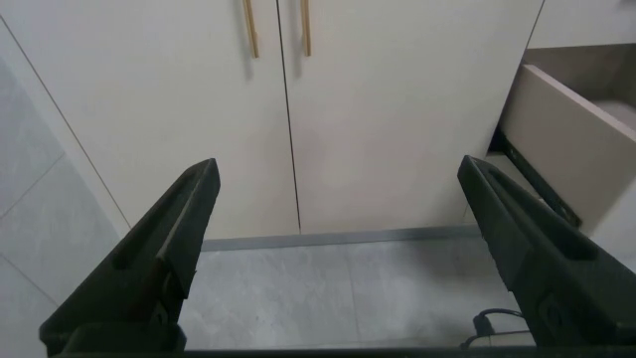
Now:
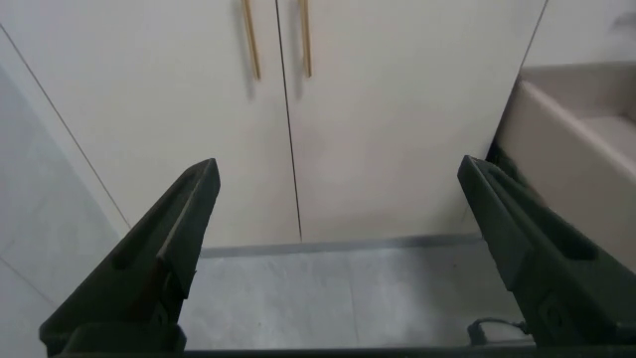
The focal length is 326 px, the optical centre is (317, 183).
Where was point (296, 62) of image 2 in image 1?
[295, 43]
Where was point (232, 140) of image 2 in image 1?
[229, 126]
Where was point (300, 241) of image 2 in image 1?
[299, 232]
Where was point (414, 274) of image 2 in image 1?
[415, 268]
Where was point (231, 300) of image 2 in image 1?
[228, 294]
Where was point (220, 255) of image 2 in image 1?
[216, 248]
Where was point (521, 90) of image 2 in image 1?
[525, 74]
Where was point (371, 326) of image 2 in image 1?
[371, 320]
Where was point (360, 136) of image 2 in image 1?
[360, 123]
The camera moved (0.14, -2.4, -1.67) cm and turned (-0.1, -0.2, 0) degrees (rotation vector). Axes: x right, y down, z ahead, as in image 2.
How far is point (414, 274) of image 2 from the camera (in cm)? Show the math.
In image 1: (415, 268)
Lens distortion: small
Corrected for the turn = (415, 268) rotated by (0.1, 0.2, 0) degrees = (416, 267)
Disparity in y = 267 - 274 = -7 px, too small to triangulate
Estimated depth: about 88.0 cm
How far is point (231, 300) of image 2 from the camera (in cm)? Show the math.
In image 1: (228, 294)
Lens distortion: small
Corrected for the turn = (228, 294) rotated by (0.1, 0.2, 0) degrees = (229, 293)
Disparity in y = 293 - 300 = -7 px, too small to triangulate
Estimated depth: about 83.8 cm
